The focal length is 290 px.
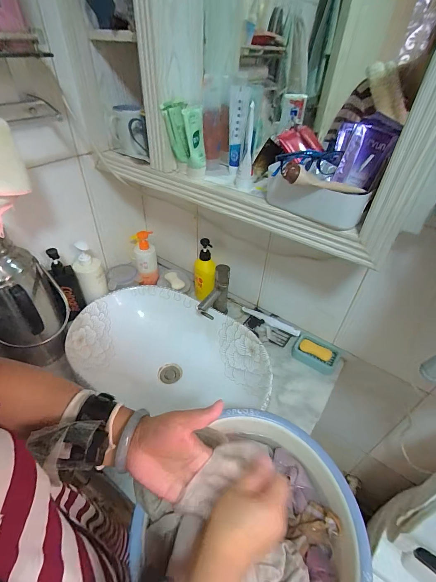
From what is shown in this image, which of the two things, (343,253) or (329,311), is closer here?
(343,253)

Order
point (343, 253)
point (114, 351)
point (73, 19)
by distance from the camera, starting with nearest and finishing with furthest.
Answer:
1. point (343, 253)
2. point (73, 19)
3. point (114, 351)

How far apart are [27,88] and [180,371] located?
2.564 ft

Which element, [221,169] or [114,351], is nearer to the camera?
[221,169]

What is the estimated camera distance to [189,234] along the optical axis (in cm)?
91.9

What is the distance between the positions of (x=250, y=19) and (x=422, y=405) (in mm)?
1277

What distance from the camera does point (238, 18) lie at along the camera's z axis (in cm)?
73.9

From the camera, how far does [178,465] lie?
0.342 meters

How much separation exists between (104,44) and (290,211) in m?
0.547

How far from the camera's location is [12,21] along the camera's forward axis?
0.480 meters

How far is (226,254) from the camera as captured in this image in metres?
0.900

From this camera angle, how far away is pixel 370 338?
763 mm

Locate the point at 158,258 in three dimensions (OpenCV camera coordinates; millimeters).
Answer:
(-212, -116, 1021)

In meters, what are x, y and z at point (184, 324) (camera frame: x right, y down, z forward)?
(-0.108, 0.108, 0.919)

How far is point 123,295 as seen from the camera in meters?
0.925

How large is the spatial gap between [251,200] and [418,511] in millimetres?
778

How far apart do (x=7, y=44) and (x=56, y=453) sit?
631 millimetres

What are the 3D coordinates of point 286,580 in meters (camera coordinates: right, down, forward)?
(0.098, 0.415, 0.410)

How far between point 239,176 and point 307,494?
24.10 inches

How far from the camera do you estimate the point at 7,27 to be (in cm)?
47.5

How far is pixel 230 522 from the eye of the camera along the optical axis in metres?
0.316

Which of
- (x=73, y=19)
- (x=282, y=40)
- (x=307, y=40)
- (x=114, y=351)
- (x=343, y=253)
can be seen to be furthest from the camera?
(x=307, y=40)

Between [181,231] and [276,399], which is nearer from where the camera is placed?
[276,399]
